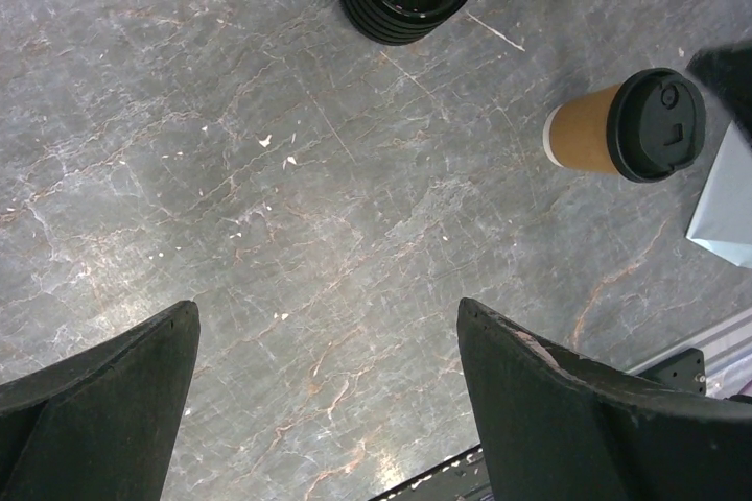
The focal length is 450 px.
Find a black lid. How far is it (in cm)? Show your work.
Location: (658, 110)
Opposite edges: (656, 69), (656, 181)
Apparent span = 181 - 69 = 112 px
Actual span ≈ 8.6 cm
Depth = focal length × actual span / apparent span = 450 × 8.6 / 112 = 34.6 cm
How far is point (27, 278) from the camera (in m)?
0.318
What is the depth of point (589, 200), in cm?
46.4
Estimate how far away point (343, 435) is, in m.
0.417
